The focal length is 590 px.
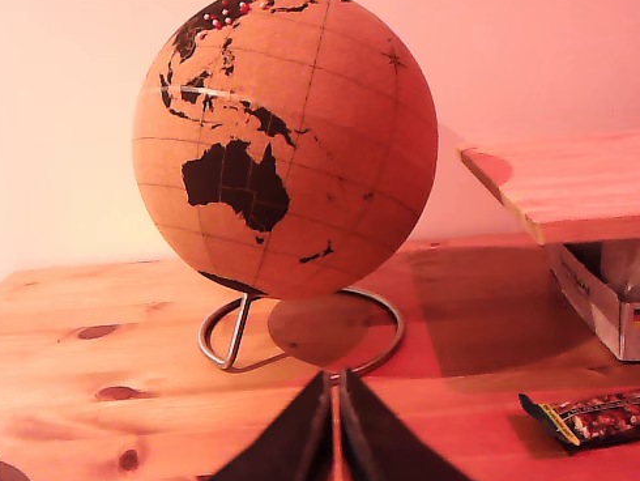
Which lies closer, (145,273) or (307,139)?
(307,139)

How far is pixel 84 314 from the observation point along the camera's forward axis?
0.67m

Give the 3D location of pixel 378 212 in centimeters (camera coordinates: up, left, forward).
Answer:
(2.0, -4.2, 43.1)

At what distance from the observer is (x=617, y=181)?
45.1 centimetres

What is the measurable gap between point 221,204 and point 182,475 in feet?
0.61

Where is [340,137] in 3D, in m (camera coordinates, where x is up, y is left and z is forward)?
(0.069, -0.014, 0.402)

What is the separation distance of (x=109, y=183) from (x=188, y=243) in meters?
0.41

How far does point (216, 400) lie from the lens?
0.47 meters

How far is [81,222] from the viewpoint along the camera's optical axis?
0.81 meters

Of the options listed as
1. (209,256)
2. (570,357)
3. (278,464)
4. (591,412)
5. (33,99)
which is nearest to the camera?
(278,464)

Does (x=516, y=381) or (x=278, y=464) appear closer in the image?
(x=278, y=464)

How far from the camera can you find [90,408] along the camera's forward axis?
0.48 m

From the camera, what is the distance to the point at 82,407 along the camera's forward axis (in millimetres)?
485

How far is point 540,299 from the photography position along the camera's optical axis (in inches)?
23.15

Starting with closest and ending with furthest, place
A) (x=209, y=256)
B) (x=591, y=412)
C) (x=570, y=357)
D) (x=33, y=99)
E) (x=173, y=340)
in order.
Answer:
(x=591, y=412) < (x=209, y=256) < (x=570, y=357) < (x=173, y=340) < (x=33, y=99)

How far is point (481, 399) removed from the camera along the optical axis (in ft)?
1.45

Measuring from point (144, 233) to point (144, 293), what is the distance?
0.455 feet

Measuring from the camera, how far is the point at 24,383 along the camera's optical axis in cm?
53.0

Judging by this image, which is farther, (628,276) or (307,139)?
(628,276)

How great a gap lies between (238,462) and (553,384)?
0.42 m

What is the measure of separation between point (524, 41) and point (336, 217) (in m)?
0.45

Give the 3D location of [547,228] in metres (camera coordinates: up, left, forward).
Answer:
(0.008, -0.147, 0.384)

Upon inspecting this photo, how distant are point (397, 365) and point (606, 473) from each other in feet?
0.60
